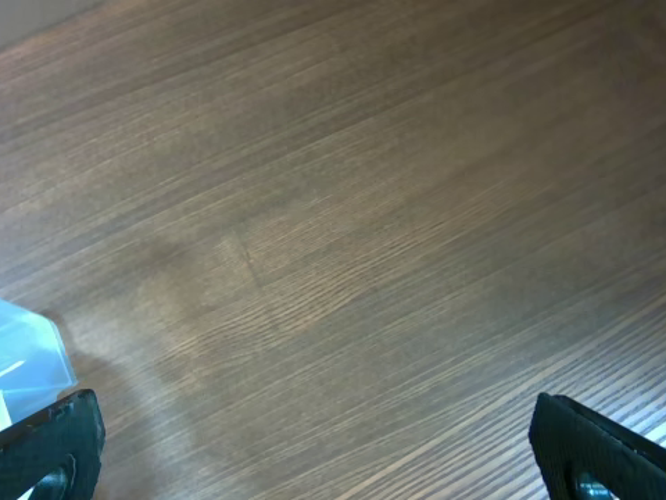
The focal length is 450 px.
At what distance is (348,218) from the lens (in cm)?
38.7

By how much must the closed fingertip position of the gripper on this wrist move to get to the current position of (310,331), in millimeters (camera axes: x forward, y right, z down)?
(266, -17, 30)

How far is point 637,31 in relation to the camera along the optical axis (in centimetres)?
43.1

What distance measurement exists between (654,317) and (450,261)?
6.45 inches

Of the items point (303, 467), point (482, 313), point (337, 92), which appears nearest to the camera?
point (303, 467)

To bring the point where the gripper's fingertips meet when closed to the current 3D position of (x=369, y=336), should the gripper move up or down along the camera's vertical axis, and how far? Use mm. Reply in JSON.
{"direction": "down", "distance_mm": 34}

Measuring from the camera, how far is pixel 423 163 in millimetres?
399

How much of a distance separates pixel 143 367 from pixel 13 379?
0.301ft

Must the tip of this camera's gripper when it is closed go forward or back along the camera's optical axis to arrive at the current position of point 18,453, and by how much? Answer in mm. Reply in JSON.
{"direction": "back", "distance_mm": 27}

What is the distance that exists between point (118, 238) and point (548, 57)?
430 mm

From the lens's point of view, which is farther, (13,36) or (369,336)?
(13,36)

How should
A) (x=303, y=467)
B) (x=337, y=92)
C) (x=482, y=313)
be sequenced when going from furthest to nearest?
(x=337, y=92) > (x=482, y=313) > (x=303, y=467)

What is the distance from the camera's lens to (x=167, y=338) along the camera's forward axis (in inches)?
14.27

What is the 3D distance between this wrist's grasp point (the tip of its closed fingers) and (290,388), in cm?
26.6

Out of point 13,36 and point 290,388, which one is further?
point 13,36

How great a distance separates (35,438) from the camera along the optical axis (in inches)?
2.82

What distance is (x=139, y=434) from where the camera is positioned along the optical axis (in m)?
0.342

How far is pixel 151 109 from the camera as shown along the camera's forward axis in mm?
423

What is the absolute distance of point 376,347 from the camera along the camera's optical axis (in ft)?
1.167

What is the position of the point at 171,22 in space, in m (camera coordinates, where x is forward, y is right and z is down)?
(0.452, -0.164, -0.231)

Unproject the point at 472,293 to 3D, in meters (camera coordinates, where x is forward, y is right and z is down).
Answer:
(0.365, 0.113, 0.035)

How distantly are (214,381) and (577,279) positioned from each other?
0.303 metres

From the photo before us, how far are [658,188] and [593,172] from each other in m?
0.055

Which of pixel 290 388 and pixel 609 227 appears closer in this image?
pixel 290 388

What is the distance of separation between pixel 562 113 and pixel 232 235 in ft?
1.039

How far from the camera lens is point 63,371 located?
345 millimetres

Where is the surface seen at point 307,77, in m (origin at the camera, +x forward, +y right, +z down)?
(0.429, -0.025, -0.165)
